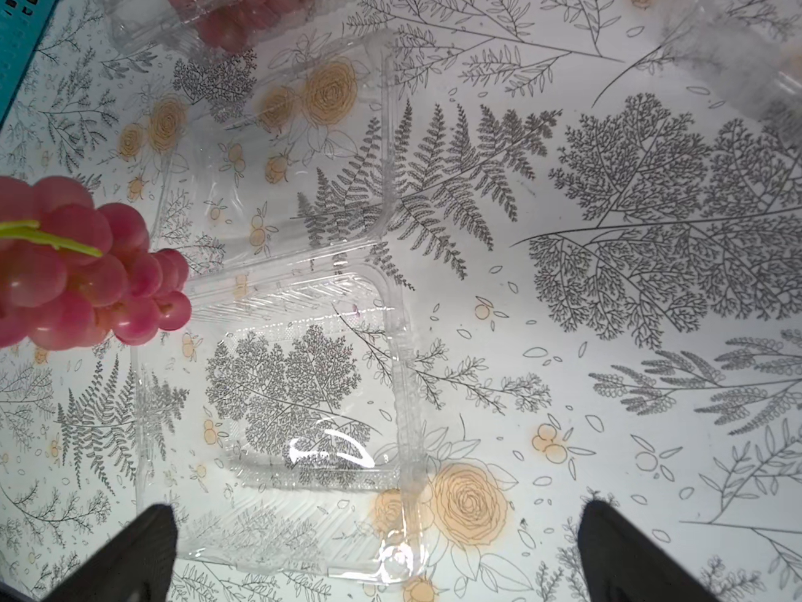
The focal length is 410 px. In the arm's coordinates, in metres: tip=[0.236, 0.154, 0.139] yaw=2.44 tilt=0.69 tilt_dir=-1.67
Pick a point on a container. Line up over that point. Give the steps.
Container: pixel (287, 467)
Going straight down, the gripper lands at: (480, 418)
Offset right in the image ≈ -0.120 m
Offset up in the image ≈ -0.040 m
Image right, in the arm's axes = (cos(yaw), sin(yaw)) = (cos(2.44), sin(2.44)) = (-0.764, 0.645)
Image up, in the arm's axes = (-sin(yaw), cos(yaw)) = (-0.645, -0.764)
Move = offset right × image right + offset up × image up = -0.120 × (-0.764, 0.645) + (-0.040) × (-0.645, -0.764) = (0.117, -0.047) m
Goal = tip + move = (0.236, 0.154) + (0.117, -0.047) = (0.353, 0.107) m
Distance to move = √(0.117² + (-0.047)²) = 0.126 m
Lined up already (within 0.02 m)? 0.126 ≥ 0.02, so no
